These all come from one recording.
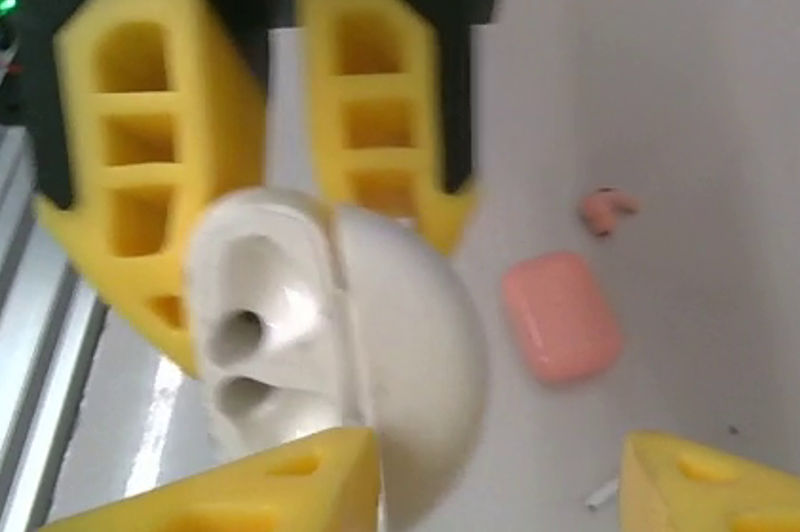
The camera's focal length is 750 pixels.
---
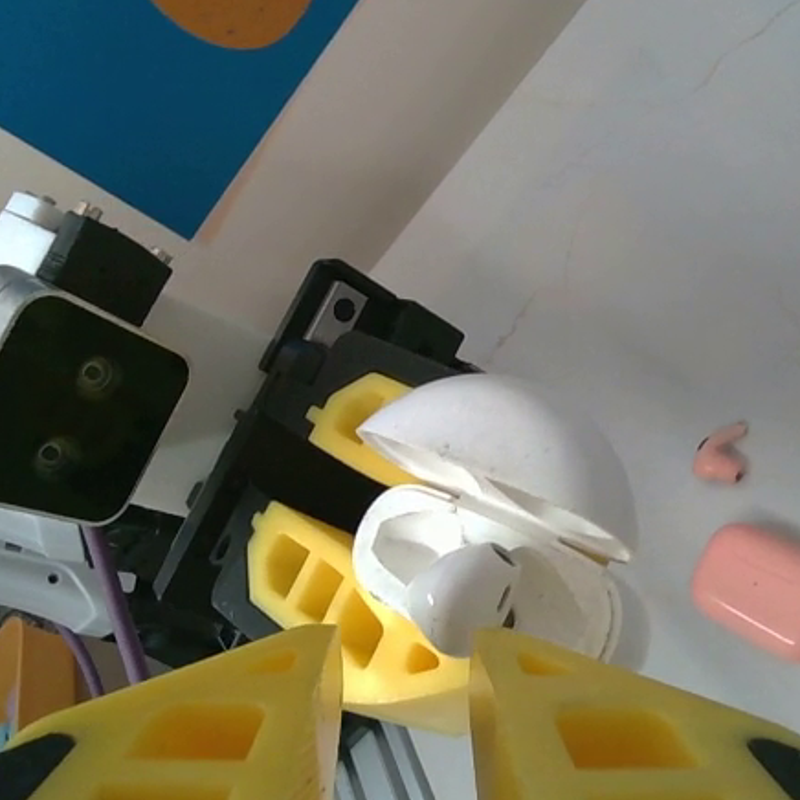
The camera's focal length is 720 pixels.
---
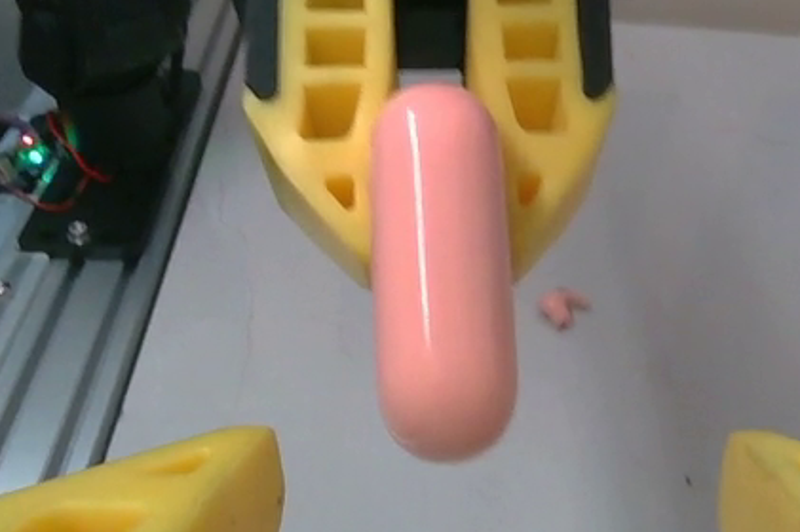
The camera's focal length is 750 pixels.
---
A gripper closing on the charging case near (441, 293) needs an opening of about 2 cm.
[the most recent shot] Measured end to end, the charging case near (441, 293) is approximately 6 cm.
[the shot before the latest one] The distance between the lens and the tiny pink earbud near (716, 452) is 34 cm.
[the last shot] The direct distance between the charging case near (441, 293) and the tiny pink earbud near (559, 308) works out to 34 cm.
